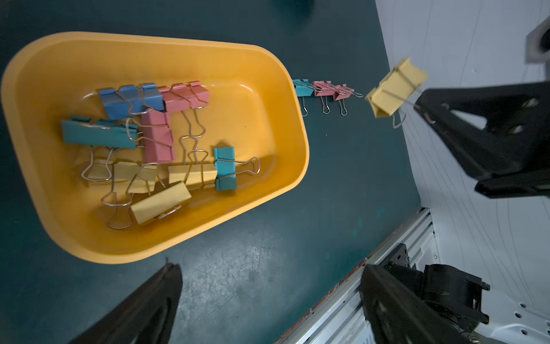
I need the yellow clip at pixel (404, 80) at the yellow tray at pixel (56, 73). Do I move it left or right in the picture? left
Considering only up and down in the image, which one takes the gripper toward the yellow clip? up
Can you tell me whether moving the gripper 5.6cm forward would leave its fingertips short of the yellow tray at pixel (56, 73)? True or false? True.
